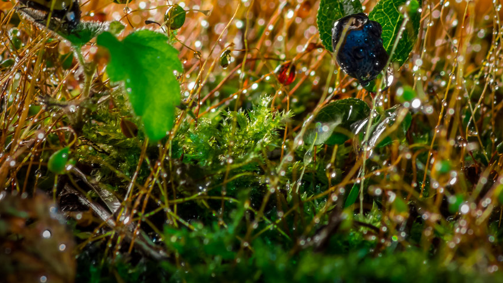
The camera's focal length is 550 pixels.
the green leaf @ column 146, row 76 grip opening (cm)	0.8
length estimate for the green leaf @ column 146, row 76 (cm)	1.2
depth to the wet blueberry (cm)	6.9
depth to the green leaf @ column 146, row 76 (cm)	6.2
